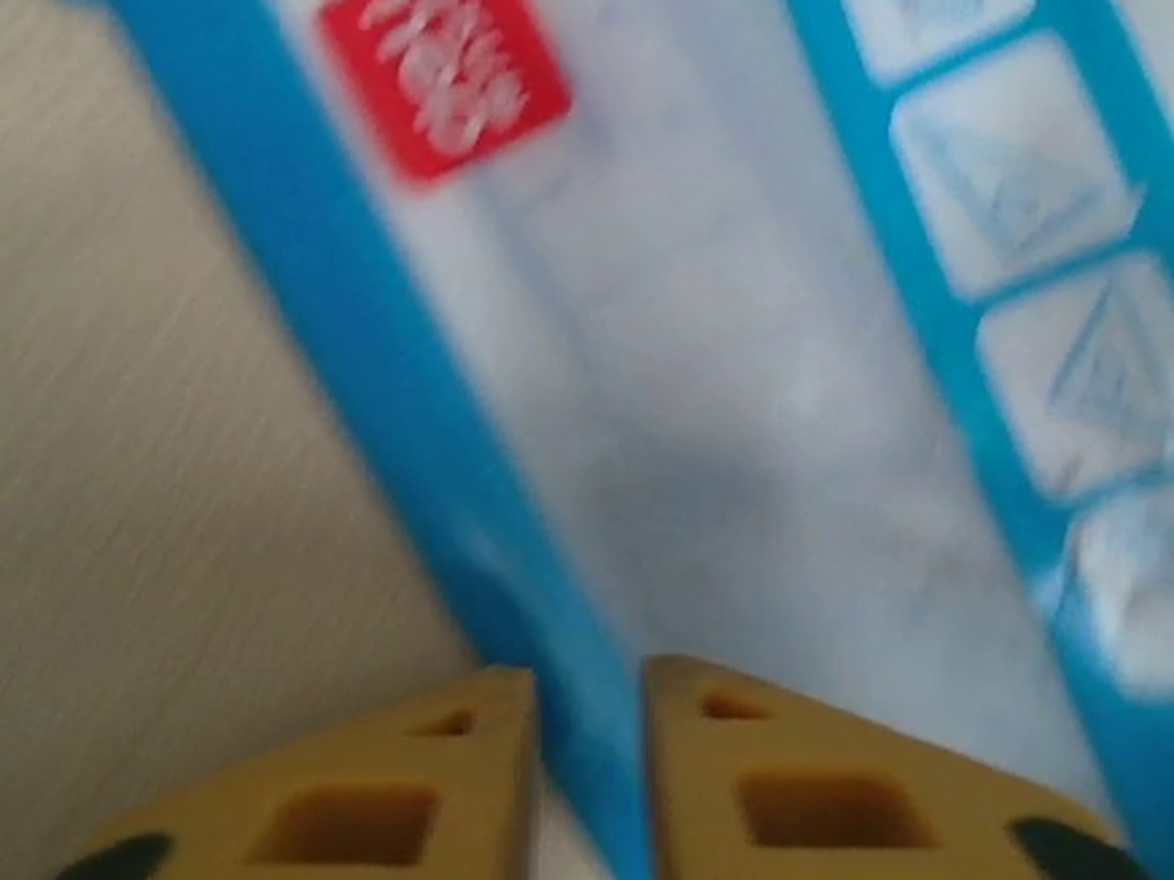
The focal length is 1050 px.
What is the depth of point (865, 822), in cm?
7.1
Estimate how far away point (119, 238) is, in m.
0.08
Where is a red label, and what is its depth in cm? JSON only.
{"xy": [445, 49], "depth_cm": 8.9}
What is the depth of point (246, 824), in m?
0.07
